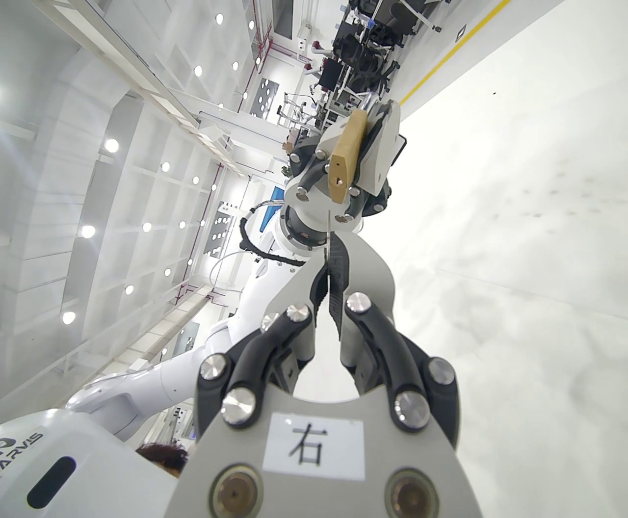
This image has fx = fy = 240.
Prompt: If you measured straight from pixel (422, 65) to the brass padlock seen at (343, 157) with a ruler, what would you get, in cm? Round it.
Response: 340cm.

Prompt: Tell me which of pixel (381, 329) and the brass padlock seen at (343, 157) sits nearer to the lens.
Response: Pixel (381, 329).

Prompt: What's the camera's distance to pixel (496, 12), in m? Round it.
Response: 1.49m.

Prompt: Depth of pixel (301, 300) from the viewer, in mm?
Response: 91mm.

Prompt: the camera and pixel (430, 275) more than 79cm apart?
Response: No.

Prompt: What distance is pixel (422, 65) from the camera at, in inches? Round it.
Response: 102in.

